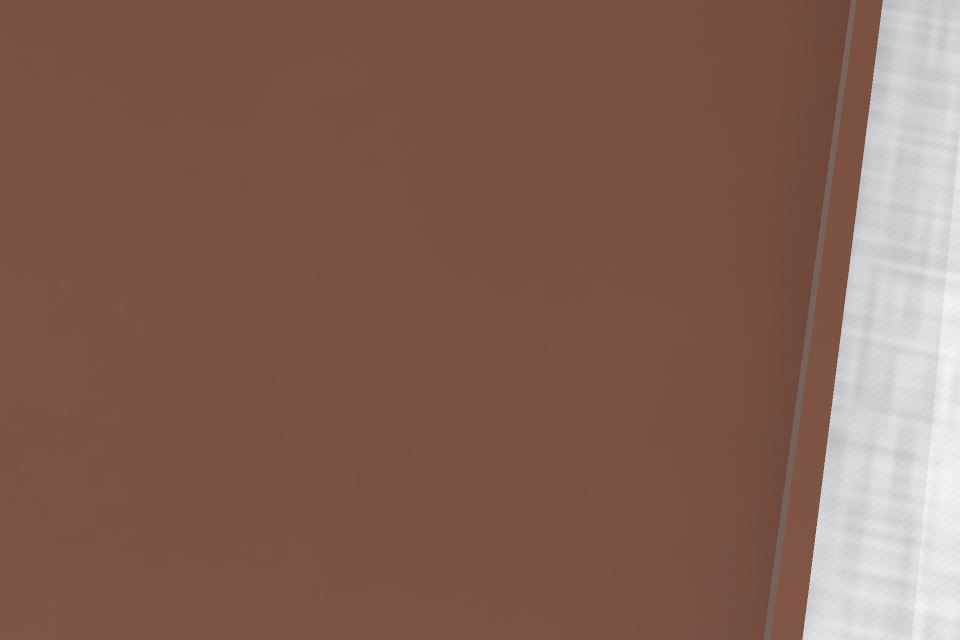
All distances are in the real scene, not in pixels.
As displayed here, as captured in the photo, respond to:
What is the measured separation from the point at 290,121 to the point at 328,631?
14.1cm

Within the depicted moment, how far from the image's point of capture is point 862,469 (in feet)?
1.648

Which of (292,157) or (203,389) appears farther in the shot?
(292,157)

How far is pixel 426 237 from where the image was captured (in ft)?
1.736

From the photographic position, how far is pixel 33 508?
1.582 ft

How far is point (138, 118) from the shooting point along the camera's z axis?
1.789ft

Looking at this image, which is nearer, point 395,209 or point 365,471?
point 365,471

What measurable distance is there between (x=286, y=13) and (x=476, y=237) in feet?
0.282

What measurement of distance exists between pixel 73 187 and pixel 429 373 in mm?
101

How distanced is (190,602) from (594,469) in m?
0.096

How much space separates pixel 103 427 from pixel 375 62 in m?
0.126

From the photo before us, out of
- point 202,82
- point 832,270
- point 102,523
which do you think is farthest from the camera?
point 202,82

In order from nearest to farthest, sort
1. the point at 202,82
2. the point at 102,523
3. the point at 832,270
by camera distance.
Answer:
the point at 102,523 → the point at 832,270 → the point at 202,82

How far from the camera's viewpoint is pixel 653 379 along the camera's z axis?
0.510m

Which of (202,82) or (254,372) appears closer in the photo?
(254,372)

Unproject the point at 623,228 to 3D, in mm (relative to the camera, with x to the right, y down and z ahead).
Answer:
(35, -22, 534)

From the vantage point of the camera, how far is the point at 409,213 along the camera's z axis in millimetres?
533

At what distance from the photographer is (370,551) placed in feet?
1.576

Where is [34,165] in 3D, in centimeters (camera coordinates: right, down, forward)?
(-10.9, -3.8, 53.5)

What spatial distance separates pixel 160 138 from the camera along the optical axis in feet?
1.778

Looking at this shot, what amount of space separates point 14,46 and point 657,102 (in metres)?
0.165

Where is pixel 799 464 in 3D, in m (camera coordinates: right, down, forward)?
(0.071, 0.032, 0.482)

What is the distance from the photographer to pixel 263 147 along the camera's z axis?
542 millimetres
